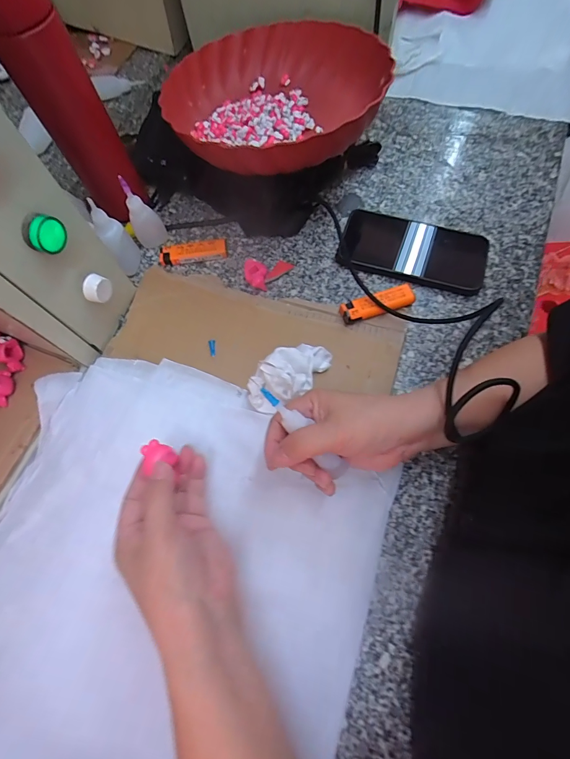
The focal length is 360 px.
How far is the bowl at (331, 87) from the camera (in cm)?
40.4
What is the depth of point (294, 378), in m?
0.332
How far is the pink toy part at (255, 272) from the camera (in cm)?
41.4
